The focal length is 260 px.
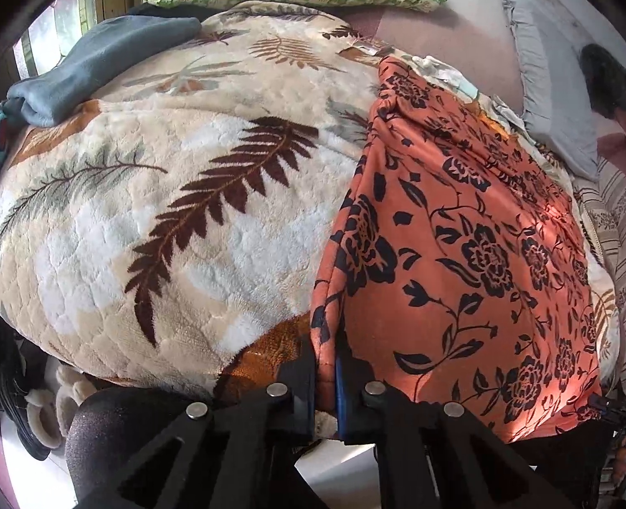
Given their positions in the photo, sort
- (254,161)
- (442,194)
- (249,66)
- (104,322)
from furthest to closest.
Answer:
(249,66), (442,194), (254,161), (104,322)

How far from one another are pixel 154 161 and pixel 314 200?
135 millimetres

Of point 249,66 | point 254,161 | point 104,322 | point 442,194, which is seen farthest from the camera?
point 249,66

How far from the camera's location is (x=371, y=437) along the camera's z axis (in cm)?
6.1

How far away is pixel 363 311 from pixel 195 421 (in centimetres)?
11.4

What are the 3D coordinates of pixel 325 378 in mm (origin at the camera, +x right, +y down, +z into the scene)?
(5, 51, 97)

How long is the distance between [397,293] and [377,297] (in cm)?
1.6

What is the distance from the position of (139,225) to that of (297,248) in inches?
4.37

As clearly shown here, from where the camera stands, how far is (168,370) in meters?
0.121

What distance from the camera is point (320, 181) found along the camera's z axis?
7.73 inches

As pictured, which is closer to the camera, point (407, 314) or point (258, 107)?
point (407, 314)

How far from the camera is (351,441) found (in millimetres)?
61

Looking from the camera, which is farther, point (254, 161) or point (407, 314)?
point (254, 161)

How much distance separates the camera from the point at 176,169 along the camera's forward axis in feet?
0.555

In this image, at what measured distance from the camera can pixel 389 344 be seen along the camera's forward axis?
0.482 ft

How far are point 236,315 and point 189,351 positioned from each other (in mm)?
36

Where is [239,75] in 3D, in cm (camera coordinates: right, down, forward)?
(-9.2, -22.4, 25.5)

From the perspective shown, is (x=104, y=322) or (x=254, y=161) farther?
(x=254, y=161)

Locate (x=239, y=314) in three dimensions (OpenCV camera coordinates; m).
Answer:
(-0.042, 0.034, 0.141)

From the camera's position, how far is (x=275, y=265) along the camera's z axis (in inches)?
6.22

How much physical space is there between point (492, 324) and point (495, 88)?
0.668m

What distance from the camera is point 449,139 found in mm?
272

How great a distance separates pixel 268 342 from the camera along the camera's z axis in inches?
5.52
